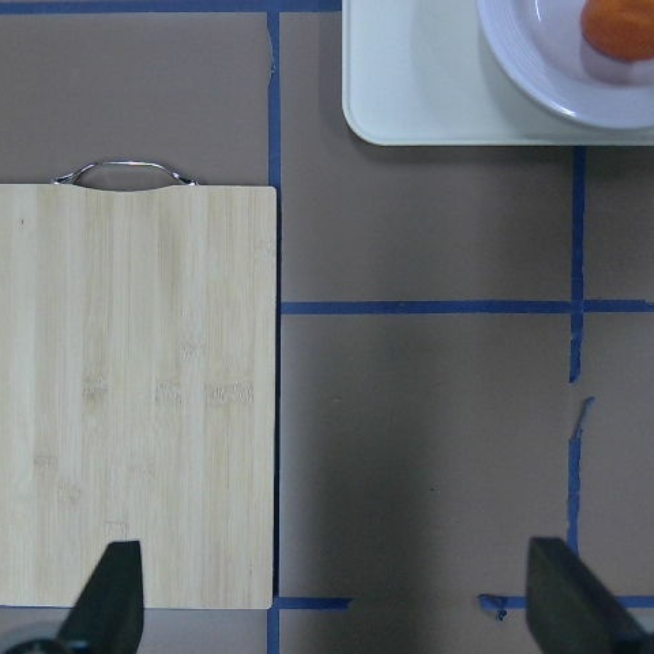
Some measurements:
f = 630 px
To aim the arm at the orange, jog it 229 mm right and 232 mm up.
The camera sees the orange at a depth of 435 mm.
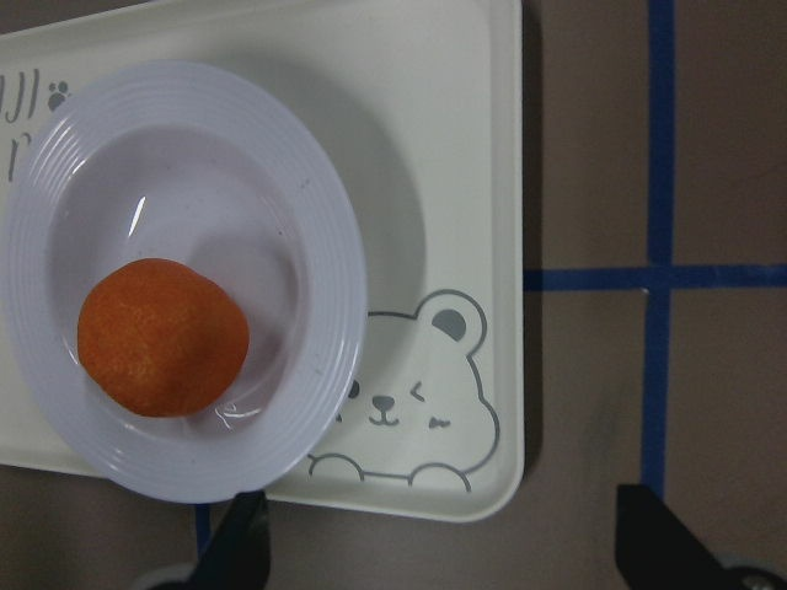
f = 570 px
To aim the arm at the orange, jog it 113 mm left and 30 mm up.
The camera sees the orange at a depth of 248 mm.
